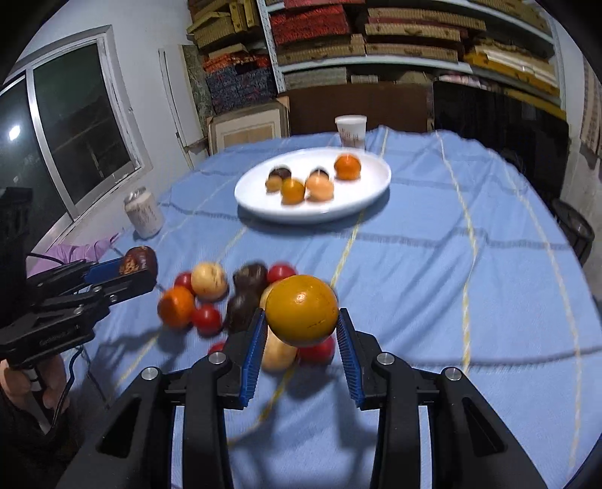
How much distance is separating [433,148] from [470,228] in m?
0.340

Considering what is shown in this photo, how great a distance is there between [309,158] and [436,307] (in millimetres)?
376

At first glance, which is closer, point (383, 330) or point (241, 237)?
point (383, 330)

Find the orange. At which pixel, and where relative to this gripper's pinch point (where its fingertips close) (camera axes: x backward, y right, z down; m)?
(301, 311), offset (0.026, -0.001, -0.012)

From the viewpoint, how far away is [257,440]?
0.422 feet

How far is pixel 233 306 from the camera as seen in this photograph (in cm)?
18.7

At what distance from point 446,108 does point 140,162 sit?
1.812m

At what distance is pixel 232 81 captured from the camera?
4.144 ft

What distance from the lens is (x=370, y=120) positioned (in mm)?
1121

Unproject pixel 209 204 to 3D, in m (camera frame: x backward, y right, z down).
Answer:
(-0.425, -0.184, -0.104)

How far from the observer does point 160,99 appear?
1041 millimetres

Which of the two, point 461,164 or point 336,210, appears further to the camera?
point 461,164

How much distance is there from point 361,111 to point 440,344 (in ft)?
4.353

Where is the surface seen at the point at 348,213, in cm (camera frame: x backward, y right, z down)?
(-29.3, 6.0, -5.5)

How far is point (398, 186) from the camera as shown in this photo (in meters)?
0.356

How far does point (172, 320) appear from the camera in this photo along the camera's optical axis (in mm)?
199

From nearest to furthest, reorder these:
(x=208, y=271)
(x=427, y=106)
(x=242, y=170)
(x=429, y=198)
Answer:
(x=208, y=271), (x=429, y=198), (x=242, y=170), (x=427, y=106)

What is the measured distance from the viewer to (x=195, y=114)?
133.8cm
